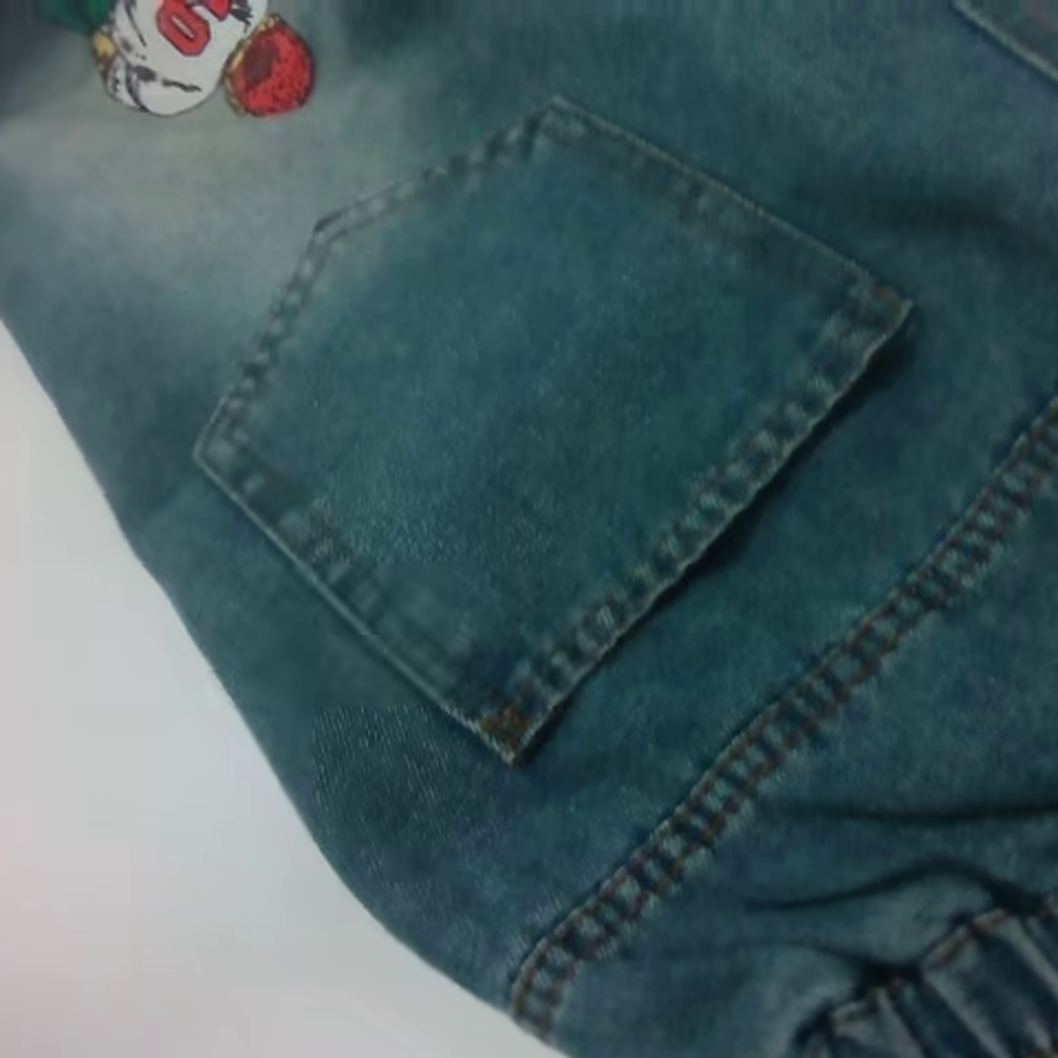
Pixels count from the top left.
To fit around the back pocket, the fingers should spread 0.12 m.
